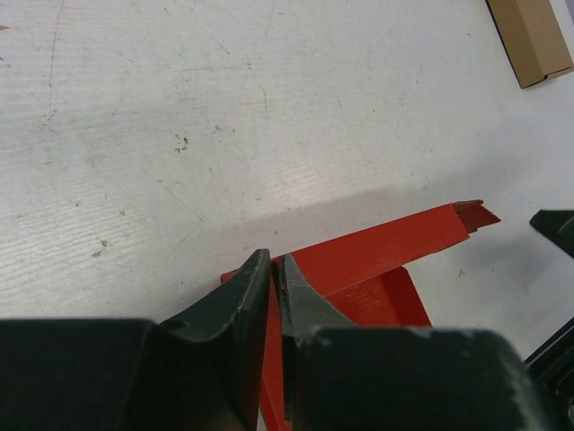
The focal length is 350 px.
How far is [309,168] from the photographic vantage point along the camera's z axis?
0.262 metres

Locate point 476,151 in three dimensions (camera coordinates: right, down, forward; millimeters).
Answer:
(197, -70, 360)

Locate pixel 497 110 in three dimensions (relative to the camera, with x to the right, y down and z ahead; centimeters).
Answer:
(23.8, -12.1, 39.1)

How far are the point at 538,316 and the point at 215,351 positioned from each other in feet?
1.355

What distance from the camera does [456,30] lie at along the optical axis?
38.1cm

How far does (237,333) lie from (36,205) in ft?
0.526

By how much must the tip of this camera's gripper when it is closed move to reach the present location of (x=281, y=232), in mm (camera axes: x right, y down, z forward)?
(2, -9, 93)

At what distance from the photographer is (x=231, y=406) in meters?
0.072

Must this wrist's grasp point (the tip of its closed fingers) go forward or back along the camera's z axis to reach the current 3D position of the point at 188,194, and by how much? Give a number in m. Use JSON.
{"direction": "forward", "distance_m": 0.068}

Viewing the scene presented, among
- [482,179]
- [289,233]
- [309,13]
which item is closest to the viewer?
[289,233]

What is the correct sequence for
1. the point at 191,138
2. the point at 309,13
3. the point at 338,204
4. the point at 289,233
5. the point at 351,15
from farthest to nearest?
the point at 351,15
the point at 309,13
the point at 338,204
the point at 289,233
the point at 191,138

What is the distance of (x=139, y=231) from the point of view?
0.201 metres

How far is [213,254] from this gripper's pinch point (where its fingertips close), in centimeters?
7.9

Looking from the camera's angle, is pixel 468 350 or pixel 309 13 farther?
pixel 309 13

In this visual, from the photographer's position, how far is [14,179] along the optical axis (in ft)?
0.582

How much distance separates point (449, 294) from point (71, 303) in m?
0.283

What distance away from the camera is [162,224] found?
20.7 cm

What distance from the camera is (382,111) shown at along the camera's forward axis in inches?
12.10

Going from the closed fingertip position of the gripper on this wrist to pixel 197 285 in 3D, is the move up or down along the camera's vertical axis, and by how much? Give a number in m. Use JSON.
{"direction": "down", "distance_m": 0.022}

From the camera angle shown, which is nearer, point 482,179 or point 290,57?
point 290,57

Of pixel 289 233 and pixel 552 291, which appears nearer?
pixel 289 233

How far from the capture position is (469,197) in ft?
1.119

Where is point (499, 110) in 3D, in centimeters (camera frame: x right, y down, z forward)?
(24.1, -12.2, 39.3)

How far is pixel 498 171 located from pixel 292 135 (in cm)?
24.7

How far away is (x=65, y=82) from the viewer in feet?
0.643

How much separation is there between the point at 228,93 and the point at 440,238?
16.5cm

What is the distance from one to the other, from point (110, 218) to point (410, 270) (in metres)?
0.225
